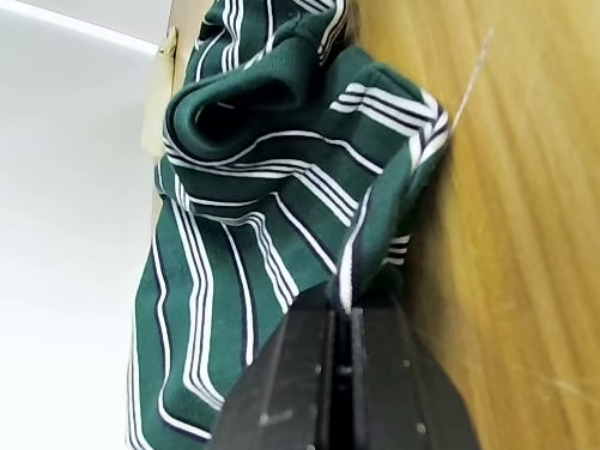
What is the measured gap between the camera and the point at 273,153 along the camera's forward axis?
0.482ft

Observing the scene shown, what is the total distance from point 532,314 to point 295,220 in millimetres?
88

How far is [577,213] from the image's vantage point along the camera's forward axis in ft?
0.240

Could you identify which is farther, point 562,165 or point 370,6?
point 370,6

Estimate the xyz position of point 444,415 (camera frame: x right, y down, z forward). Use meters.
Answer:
(0.023, 0.030, 0.053)

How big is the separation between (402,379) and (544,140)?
0.065 meters

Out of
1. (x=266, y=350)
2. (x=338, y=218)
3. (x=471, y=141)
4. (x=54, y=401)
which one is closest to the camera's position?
(x=266, y=350)

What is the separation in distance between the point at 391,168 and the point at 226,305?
90mm

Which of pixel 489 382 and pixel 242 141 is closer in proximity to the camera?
pixel 489 382

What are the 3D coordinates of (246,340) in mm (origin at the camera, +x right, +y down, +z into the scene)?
(-20, 43, 134)

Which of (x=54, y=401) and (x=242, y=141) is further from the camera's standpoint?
(x=54, y=401)

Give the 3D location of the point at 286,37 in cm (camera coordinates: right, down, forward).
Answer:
(-0.4, -6.9, 13.9)

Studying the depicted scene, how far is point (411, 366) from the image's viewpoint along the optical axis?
0.197 ft

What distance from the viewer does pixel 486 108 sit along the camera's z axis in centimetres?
9.5

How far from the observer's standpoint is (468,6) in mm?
105

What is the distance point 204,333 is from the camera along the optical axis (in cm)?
14.6

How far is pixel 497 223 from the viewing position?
8.7 centimetres

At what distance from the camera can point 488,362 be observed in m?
0.084

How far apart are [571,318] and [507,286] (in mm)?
15

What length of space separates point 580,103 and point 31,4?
3.689ft

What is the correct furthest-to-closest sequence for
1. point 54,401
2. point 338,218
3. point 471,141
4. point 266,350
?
point 54,401 > point 338,218 > point 471,141 > point 266,350

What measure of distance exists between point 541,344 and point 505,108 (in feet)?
0.192

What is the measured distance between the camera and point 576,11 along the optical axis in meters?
0.079
